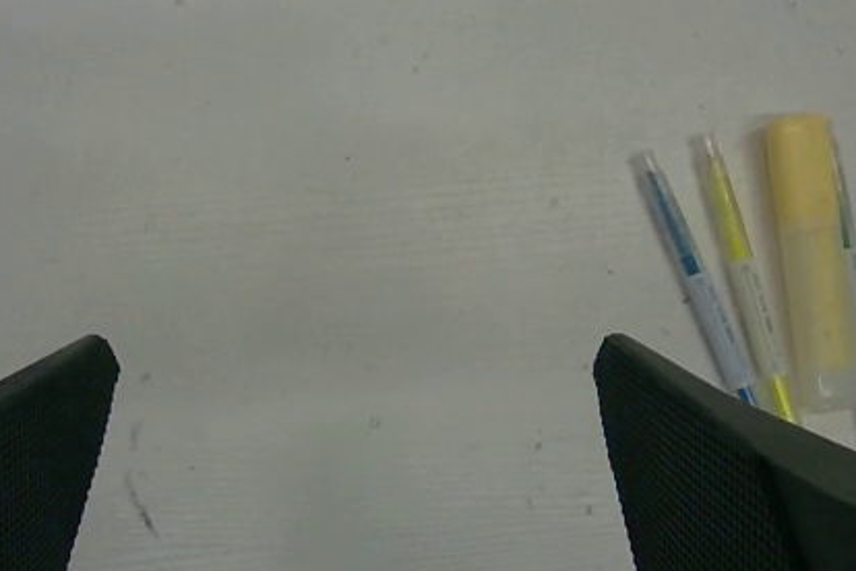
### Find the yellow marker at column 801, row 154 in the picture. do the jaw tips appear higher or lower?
lower

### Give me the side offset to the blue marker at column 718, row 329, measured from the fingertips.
141 mm to the right

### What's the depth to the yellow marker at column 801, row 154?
314 mm

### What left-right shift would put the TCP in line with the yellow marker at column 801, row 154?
171 mm to the right

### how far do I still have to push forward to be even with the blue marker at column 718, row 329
114 mm

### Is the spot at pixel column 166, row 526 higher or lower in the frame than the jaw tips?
lower

